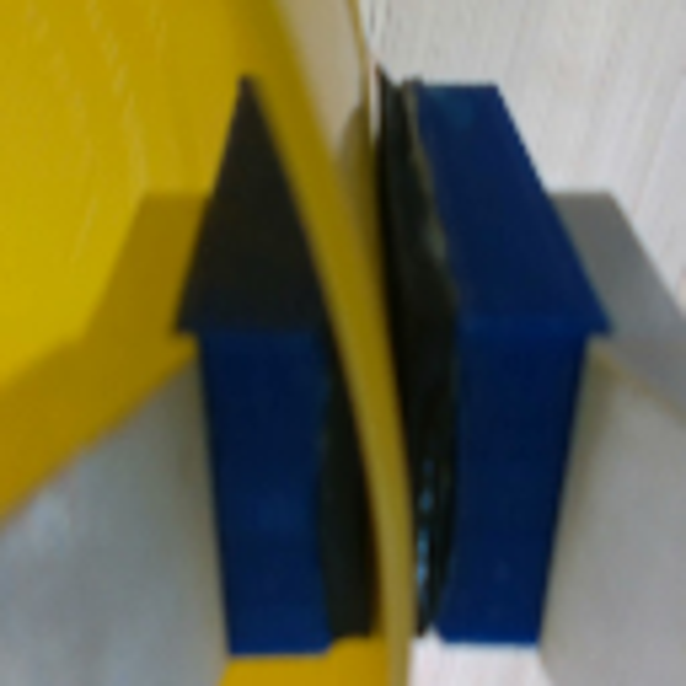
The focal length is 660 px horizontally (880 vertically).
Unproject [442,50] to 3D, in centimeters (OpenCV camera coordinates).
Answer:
(4.5, -9.9, 30.3)

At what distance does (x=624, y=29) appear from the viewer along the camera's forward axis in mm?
294

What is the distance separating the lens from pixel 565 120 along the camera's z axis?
309 millimetres

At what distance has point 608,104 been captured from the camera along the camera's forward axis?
1.003ft

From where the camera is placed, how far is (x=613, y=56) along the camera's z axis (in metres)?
0.298

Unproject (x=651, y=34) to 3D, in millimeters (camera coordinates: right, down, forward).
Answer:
(135, -101, 293)

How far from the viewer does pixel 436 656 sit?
42.8cm

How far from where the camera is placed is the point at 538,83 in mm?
304

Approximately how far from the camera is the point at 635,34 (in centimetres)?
29.4

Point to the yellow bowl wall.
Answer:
(109, 163)

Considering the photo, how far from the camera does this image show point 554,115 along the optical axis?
1.011 ft

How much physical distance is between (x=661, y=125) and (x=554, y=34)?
2.45 inches
